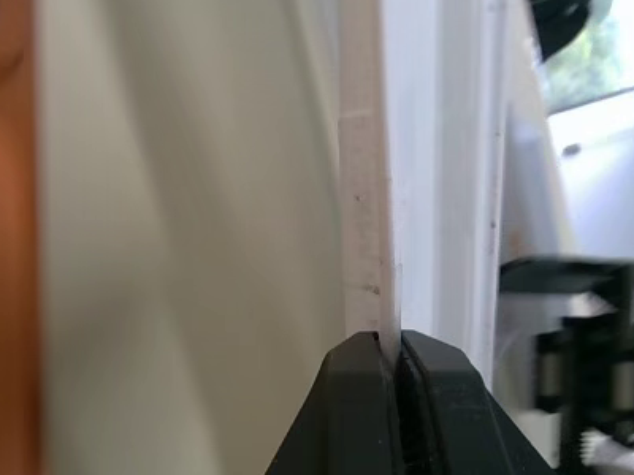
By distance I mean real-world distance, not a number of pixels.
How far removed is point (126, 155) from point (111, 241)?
21 mm

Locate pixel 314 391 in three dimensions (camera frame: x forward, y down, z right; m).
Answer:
(0.077, 0.019, 0.000)

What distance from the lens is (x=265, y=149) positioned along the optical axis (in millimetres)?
187

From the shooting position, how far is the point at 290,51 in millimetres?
214

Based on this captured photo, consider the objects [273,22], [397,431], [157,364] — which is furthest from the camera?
[273,22]

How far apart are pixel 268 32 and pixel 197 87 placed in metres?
0.046

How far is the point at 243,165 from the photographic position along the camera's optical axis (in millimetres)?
176

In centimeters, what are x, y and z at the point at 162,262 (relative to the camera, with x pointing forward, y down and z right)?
(14.4, 0.6, -3.5)

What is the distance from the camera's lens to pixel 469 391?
0.073m

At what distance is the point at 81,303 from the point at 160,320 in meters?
0.022

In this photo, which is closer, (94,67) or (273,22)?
(94,67)

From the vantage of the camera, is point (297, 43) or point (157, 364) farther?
point (297, 43)

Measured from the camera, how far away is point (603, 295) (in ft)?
0.866

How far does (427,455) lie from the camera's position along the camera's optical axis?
0.066m

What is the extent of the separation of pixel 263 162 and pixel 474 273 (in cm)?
7.0

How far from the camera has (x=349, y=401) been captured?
71mm

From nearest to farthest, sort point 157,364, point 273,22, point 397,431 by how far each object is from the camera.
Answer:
1. point 397,431
2. point 157,364
3. point 273,22

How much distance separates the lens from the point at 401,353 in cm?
8.6

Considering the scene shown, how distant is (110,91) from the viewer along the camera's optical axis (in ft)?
0.468

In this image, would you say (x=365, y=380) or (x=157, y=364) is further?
(x=157, y=364)

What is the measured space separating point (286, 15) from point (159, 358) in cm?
13.1

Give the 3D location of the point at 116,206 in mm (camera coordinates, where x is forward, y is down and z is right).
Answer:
(136, -6, -43)

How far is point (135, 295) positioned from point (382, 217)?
0.222 feet
